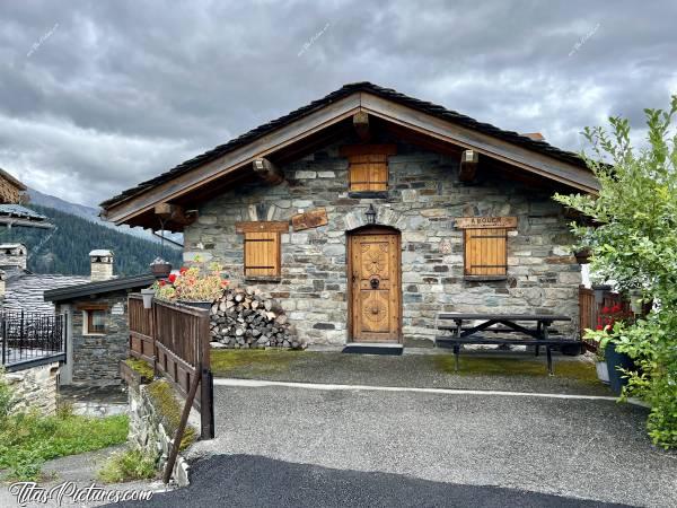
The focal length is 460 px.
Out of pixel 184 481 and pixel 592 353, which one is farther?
pixel 592 353

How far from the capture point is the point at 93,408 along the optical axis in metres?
13.2

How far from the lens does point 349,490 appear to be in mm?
2955

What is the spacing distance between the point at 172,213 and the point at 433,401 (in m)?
5.30

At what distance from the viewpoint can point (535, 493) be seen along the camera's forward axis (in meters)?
2.85

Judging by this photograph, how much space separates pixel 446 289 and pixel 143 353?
4630 mm

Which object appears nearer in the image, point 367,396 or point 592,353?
point 367,396

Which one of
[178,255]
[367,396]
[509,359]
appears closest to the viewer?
[367,396]

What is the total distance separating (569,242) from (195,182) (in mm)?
5910

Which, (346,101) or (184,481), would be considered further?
(346,101)

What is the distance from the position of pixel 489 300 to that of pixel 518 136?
2.57 metres

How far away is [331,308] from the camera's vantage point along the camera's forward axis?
26.0 ft

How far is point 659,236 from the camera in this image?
153 inches

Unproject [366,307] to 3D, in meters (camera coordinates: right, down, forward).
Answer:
(0.47, 0.92, 7.95)

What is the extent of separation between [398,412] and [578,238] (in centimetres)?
436

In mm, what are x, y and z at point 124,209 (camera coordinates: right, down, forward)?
(-3571, -744, 7762)

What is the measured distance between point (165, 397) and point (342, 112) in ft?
15.1

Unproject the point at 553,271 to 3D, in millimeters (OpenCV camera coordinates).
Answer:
(3328, 271, 7195)

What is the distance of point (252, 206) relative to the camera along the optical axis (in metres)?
8.20

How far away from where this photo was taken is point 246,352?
7.48m

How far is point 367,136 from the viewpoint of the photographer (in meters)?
7.47

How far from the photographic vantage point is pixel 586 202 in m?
4.39

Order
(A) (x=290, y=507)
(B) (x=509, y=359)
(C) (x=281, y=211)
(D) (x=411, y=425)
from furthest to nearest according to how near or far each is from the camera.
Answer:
(C) (x=281, y=211) → (B) (x=509, y=359) → (D) (x=411, y=425) → (A) (x=290, y=507)
